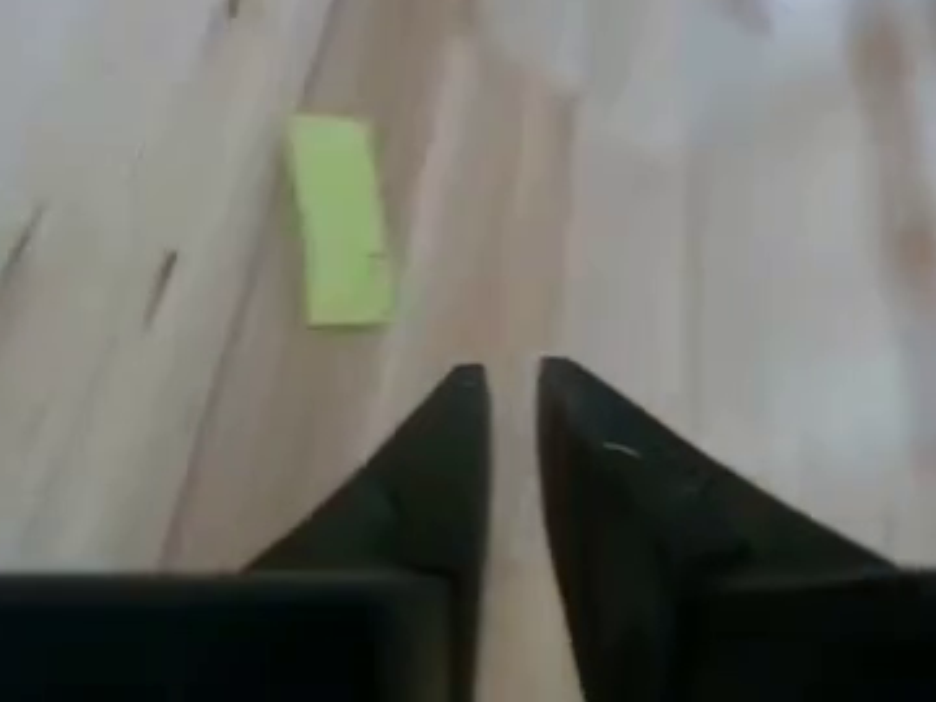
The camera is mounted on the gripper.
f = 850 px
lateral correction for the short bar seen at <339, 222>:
Left
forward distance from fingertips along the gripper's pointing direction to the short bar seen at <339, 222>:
8.4 centimeters
